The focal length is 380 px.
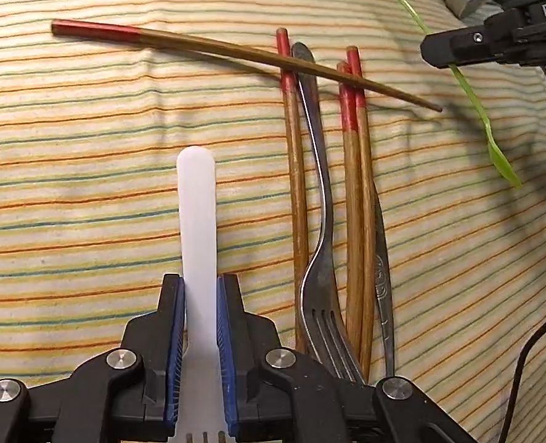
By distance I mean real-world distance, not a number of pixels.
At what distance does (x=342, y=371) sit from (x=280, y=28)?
6.84 inches

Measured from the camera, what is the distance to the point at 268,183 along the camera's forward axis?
0.531ft

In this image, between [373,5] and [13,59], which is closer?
[13,59]

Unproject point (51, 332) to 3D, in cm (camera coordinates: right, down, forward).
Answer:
(-7.5, 4.1, 11.2)

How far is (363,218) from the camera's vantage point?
6.67 inches

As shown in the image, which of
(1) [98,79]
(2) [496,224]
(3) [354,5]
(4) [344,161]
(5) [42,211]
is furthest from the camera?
(3) [354,5]

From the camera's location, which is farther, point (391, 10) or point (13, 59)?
point (391, 10)

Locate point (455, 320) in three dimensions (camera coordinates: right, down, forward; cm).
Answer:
(9.6, 5.2, 17.6)

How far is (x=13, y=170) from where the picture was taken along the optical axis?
0.122 m

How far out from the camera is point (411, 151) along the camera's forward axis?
198 millimetres

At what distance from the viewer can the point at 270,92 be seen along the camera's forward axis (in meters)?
0.177

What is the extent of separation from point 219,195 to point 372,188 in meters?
0.073

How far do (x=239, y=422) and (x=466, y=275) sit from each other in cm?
16.1

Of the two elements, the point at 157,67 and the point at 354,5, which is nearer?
the point at 157,67

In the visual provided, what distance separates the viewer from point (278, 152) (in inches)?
6.63

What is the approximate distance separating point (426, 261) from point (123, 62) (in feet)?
0.574

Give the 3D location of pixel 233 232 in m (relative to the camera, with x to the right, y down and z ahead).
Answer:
(-0.016, 0.004, 0.149)

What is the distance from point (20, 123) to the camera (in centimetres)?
12.8

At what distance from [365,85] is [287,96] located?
0.047m

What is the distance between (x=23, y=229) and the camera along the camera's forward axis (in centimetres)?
11.8

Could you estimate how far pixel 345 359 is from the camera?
146 mm

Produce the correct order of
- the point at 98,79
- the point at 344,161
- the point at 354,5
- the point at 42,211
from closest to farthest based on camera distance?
the point at 42,211, the point at 98,79, the point at 344,161, the point at 354,5

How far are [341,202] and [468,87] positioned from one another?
0.404 feet
